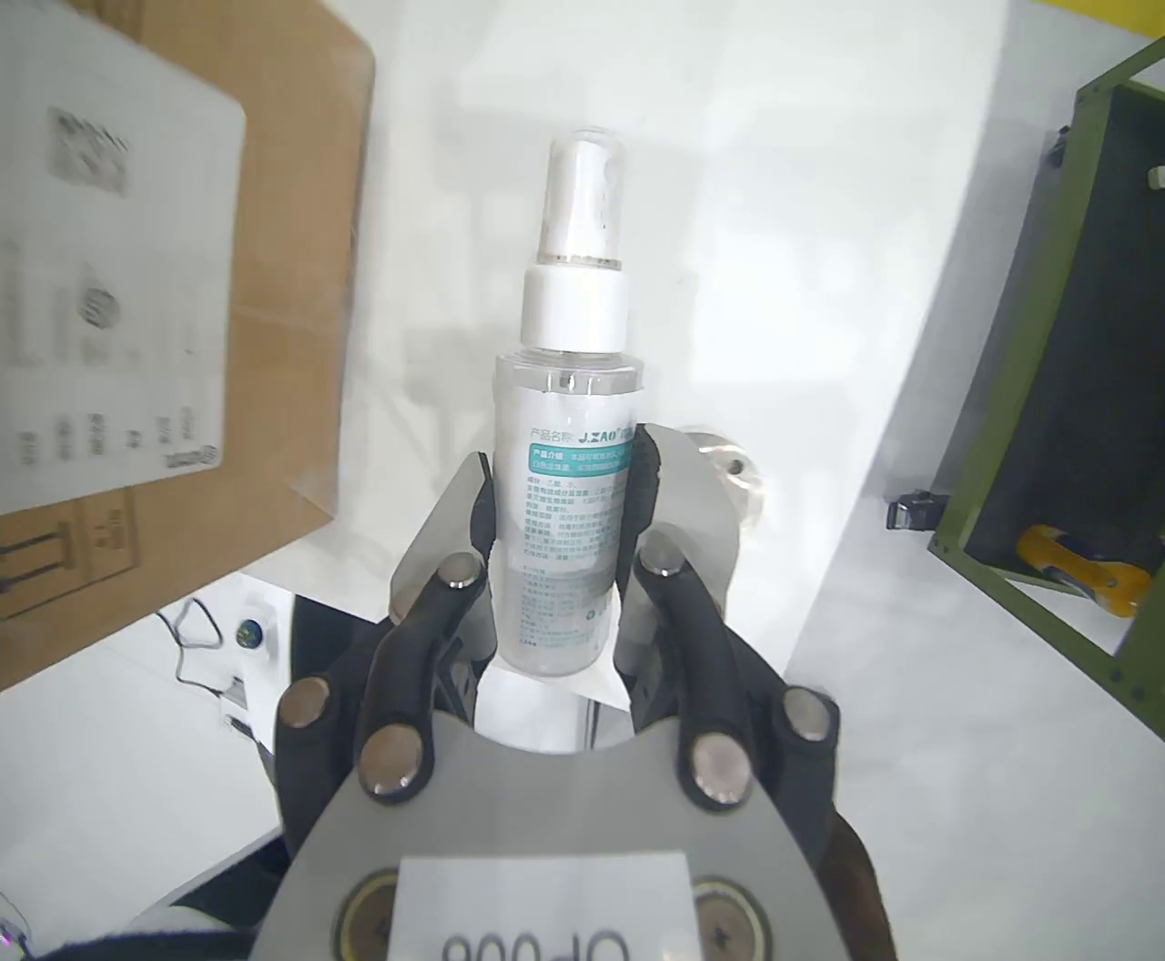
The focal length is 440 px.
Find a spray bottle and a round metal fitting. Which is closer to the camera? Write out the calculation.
Spray bottle: pixel (568, 391), depth ≈ 10.0 cm
Round metal fitting: pixel (722, 769), depth ≈ 5.4 cm
Depths: 5.4 < 10.0
Closer to the camera: round metal fitting
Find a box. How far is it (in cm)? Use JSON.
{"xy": [91, 565], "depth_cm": 12.9}
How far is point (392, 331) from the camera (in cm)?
21.6
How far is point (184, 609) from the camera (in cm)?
121.9
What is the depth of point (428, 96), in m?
0.18
